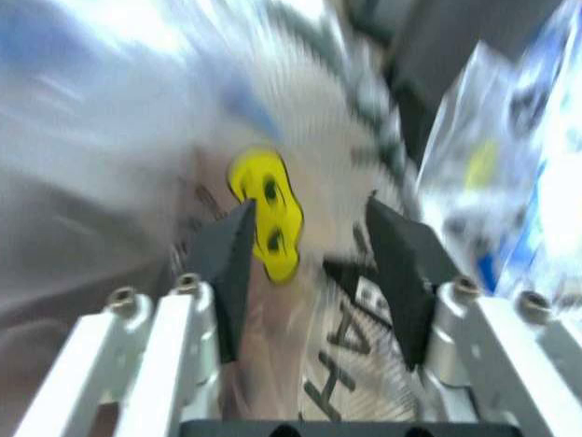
Let me know the depth of point 466,164. (in centimetres) Format: JSON
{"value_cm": 61.1}
What's the distance between point 445,121 and point 560,197 in centimetres? Format: JSON
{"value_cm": 19.9}
Distance of point 449,21 relative to point 533,34 in centimetres? Format: JSON
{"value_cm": 13.4}
